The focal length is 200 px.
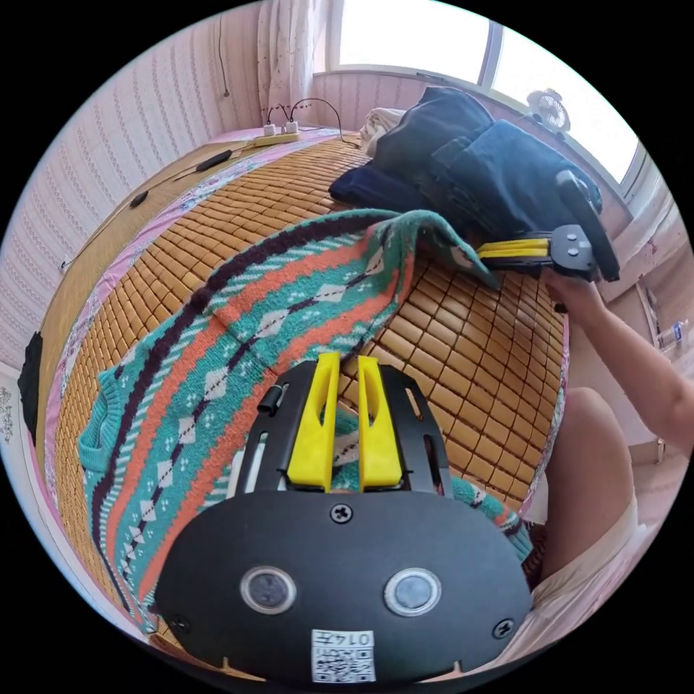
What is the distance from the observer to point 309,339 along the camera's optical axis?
0.197 meters

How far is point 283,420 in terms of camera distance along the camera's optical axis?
0.078m

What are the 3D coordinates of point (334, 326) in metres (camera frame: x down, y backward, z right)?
(-0.028, -0.205, -0.015)

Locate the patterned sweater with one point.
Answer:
(217, 376)

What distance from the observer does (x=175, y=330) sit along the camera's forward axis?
0.633ft

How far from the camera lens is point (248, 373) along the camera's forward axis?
7.22 inches

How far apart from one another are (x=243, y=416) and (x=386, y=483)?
0.158 metres

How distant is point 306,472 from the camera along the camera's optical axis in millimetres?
61

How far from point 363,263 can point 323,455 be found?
9.12 inches

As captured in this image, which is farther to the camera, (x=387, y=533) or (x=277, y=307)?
(x=277, y=307)

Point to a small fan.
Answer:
[550, 109]

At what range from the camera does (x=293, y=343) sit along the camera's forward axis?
0.194 m

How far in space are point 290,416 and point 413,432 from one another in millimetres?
50

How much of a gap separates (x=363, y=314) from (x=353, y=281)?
1.86 inches

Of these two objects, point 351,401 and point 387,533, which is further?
point 351,401

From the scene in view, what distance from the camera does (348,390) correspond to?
0.638 ft

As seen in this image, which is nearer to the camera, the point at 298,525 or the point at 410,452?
the point at 298,525

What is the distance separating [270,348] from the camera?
7.51 inches

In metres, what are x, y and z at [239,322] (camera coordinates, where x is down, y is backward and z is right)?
(-0.033, -0.196, -0.116)

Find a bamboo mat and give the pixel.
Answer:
(462, 361)

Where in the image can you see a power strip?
(277, 137)
